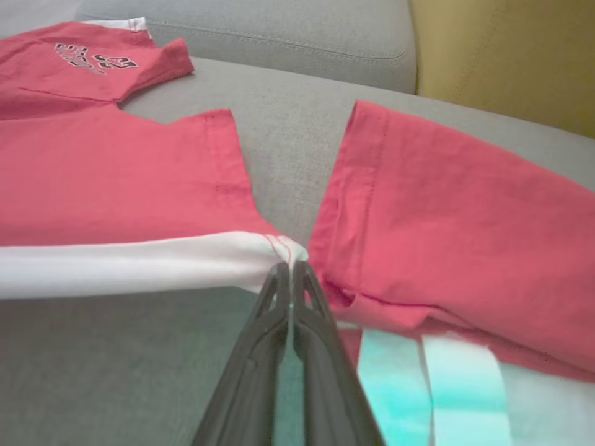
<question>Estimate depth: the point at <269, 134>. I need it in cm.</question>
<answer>22.8 centimeters.</answer>
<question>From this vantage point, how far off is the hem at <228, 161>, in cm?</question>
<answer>18.6 centimeters.</answer>
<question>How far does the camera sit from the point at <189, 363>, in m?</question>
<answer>0.126 meters.</answer>
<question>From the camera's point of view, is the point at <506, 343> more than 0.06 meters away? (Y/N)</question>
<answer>Y.</answer>
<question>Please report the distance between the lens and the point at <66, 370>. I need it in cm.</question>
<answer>12.0 centimeters.</answer>
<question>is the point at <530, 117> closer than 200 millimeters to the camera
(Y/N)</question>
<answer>N.</answer>
